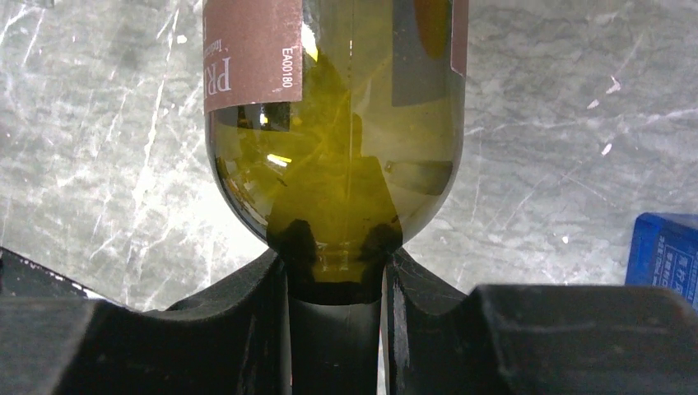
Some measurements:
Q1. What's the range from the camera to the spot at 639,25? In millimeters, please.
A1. 225mm.

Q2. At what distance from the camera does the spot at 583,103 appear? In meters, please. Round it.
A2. 0.24m.

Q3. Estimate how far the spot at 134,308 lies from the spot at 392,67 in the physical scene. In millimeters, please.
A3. 372mm.

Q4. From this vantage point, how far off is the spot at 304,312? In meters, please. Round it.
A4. 0.10m.

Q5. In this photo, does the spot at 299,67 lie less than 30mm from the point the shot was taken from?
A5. No.

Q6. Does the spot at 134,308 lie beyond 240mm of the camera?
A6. Yes.

